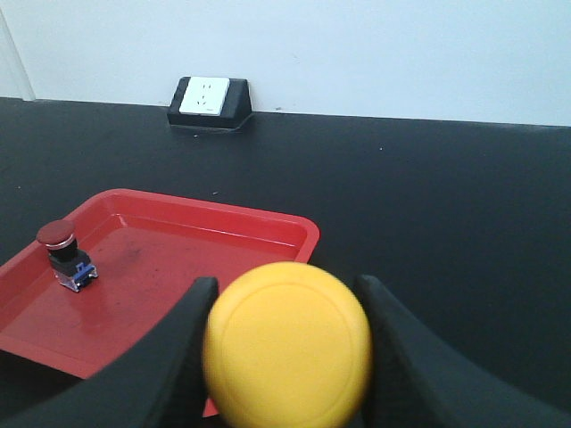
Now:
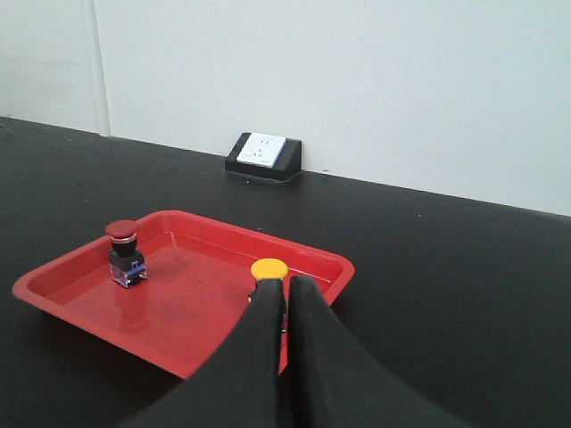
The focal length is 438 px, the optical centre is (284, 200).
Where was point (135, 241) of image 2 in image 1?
[74, 241]
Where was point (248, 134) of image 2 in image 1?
[187, 79]
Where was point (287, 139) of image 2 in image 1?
[231, 80]
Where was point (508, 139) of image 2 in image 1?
[466, 51]
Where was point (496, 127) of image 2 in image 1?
[453, 40]
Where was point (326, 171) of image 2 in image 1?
[278, 109]
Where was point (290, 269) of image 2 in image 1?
[254, 239]
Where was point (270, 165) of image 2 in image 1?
[217, 113]
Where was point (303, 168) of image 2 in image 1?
[254, 109]
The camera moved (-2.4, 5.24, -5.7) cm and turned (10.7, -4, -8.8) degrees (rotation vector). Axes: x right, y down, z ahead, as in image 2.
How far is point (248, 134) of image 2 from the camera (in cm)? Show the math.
Same point in image 1: (187, 79)
Lens distortion: small
Corrected for the turn = (187, 79) rotated by (-10.7, 4, 8.8) degrees = (234, 154)
Shift in y = 154 - 134 = 20 px
Pixels from centre = 154 - 200 = -46 px
Depth = (focal length × move down - pixels from centre × move ahead) / shift = (438 × 5.24 - (-46) × (-5.7)) / 20 = (2295.12 - 262.2) / 20 = 2032.92 / 20 = 101.6 cm
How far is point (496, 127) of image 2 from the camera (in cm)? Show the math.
Same point in image 1: (453, 40)
Lens distortion: small
Corrected for the turn = (453, 40) rotated by (-10.7, 4, 8.8) degrees = (497, 153)
Shift in y = 153 - 127 = 26 px
Pixels from centre = 153 - 200 = -47 px
Depth = (focal length × move down - pixels from centre × move ahead) / shift = (438 × 5.24 - (-47) × (-5.7)) / 26 = (2295.12 - 267.9) / 26 = 2027.22 / 26 = 78.0 cm
